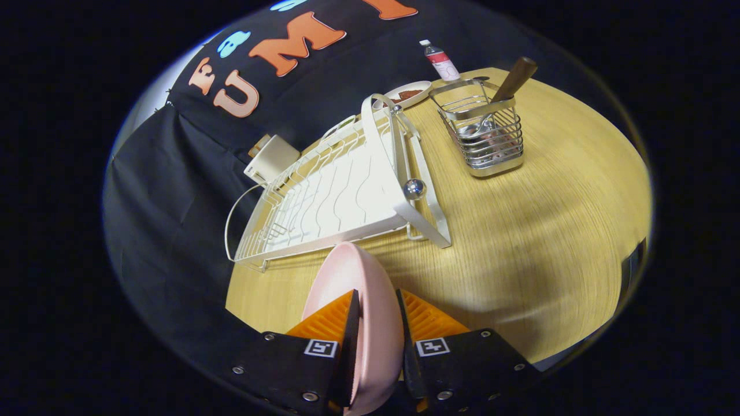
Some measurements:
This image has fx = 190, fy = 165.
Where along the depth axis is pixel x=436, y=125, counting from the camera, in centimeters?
32.5
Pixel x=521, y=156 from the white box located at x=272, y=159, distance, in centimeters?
72.3
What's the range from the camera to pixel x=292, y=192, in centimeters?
53.0
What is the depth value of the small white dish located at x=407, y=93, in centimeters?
45.6
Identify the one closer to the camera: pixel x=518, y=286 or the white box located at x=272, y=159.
pixel x=518, y=286
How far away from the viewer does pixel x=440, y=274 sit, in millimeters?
180
